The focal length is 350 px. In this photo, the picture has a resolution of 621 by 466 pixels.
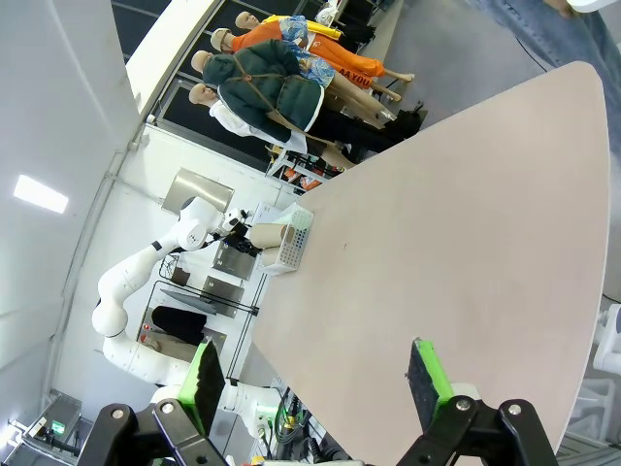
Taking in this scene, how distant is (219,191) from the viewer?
13.951 feet

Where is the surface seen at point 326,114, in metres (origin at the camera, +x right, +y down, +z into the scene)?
(0.097, -0.844, 2.179)

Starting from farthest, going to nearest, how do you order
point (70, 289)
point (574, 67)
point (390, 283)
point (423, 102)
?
point (70, 289)
point (423, 102)
point (390, 283)
point (574, 67)

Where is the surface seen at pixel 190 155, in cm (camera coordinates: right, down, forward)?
(-151.3, -111.6, 416.9)

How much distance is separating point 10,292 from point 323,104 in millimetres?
2787

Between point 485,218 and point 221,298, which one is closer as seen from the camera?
point 485,218

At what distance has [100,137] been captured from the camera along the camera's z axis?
9.555ft

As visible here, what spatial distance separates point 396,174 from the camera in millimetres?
694

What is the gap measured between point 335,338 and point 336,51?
106.69 inches

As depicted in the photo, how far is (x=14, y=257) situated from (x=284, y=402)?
7.789ft

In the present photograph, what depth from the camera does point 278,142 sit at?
8.180ft

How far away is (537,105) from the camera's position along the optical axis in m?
0.382

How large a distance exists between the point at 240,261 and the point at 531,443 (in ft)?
13.959

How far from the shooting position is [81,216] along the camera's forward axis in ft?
10.522

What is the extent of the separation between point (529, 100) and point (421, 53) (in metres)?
3.020

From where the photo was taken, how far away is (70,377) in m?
3.390

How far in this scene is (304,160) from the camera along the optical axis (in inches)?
131.10

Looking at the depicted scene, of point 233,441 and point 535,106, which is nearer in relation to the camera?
point 535,106

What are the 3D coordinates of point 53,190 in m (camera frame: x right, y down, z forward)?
(-2.133, -0.449, 2.363)

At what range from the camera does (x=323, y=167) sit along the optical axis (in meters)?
3.381

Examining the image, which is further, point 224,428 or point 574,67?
point 224,428

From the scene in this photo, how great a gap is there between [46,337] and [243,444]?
2475mm

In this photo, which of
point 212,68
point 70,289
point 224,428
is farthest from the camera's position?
point 224,428
